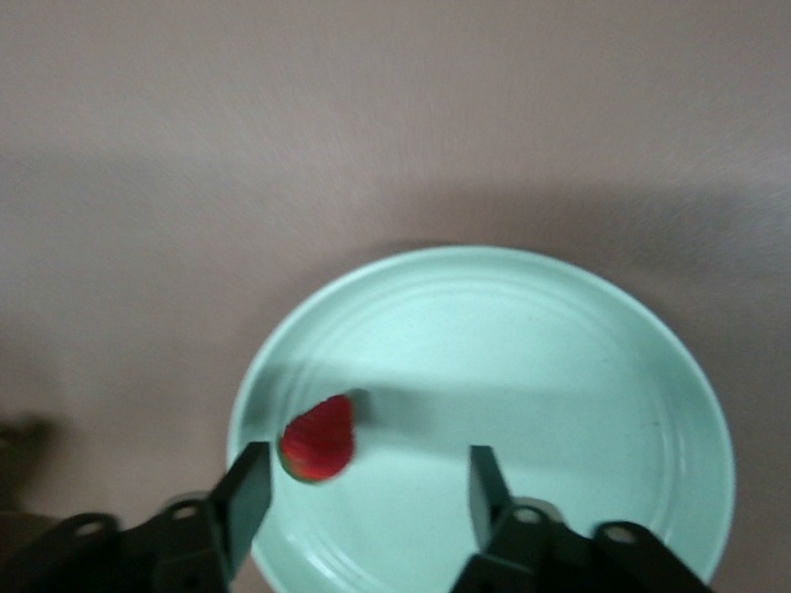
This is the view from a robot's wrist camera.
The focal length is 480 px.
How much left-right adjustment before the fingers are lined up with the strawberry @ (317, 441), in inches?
0.8 in left

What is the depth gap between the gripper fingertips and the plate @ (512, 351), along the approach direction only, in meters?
0.039 m

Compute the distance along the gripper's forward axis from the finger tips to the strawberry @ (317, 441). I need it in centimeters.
1.8 cm

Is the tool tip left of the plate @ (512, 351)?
Yes

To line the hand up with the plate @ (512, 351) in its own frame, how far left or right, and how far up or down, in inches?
2.3 in right, 1.5 in up

